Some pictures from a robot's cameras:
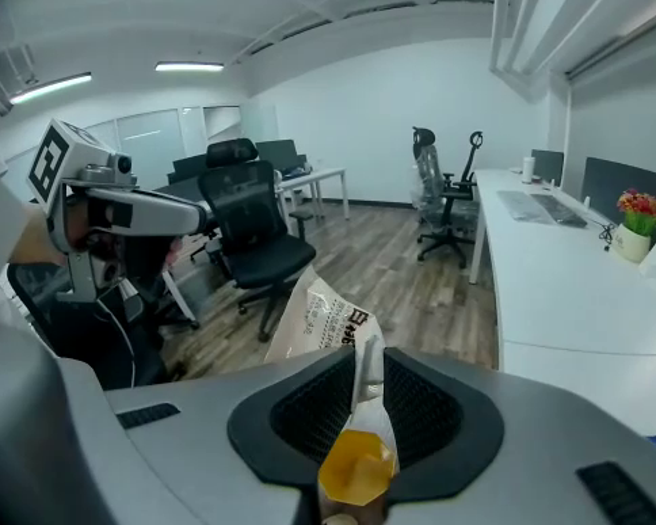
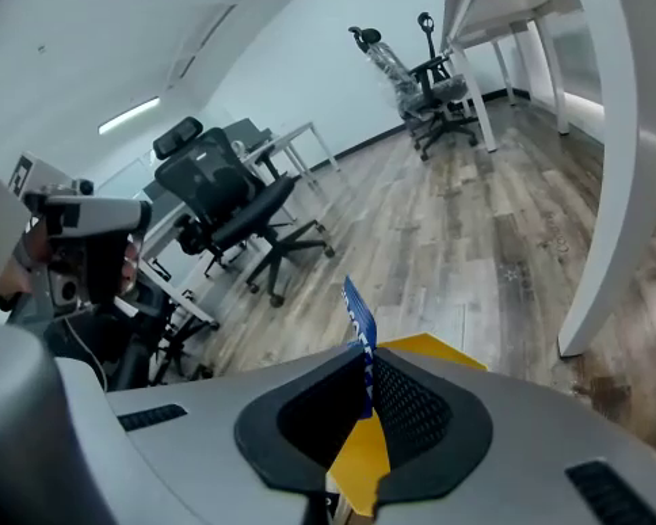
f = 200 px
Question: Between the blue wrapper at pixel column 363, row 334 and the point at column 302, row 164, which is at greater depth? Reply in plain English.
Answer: The point at column 302, row 164, I'd say.

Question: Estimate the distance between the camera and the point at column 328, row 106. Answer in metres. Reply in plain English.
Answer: The camera is 2.59 m from the point at column 328, row 106.

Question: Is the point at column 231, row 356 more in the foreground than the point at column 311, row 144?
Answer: yes

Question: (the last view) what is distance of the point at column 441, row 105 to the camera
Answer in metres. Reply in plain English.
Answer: The camera is 1.07 m from the point at column 441, row 105.

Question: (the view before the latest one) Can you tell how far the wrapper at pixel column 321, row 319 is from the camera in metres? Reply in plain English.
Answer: I'd estimate 0.13 m.

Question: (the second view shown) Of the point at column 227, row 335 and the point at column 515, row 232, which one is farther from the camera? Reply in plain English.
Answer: the point at column 227, row 335

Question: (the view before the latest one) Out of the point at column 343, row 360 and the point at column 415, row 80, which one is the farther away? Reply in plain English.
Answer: The point at column 415, row 80 is more distant.

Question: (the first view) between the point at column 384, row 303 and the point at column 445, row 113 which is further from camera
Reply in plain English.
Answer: The point at column 445, row 113 is further away.

